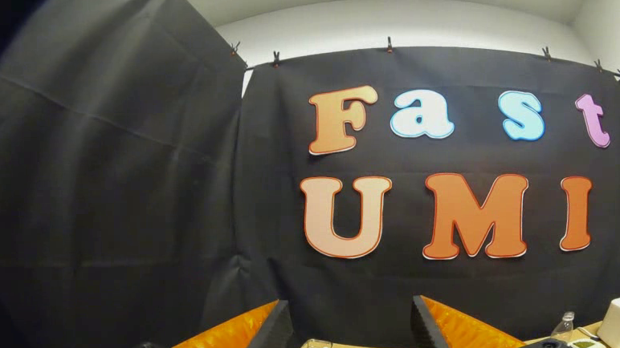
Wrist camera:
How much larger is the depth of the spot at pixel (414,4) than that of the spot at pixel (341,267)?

129.2 centimetres.

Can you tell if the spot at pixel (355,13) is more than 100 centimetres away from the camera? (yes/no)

Yes.

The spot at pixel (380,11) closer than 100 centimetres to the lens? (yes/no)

No.

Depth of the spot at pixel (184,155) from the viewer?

78.0 centimetres.

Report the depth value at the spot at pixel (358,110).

102.2 centimetres.

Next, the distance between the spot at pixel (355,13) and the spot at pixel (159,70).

264.7 centimetres.

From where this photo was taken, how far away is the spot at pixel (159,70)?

67.7 centimetres.

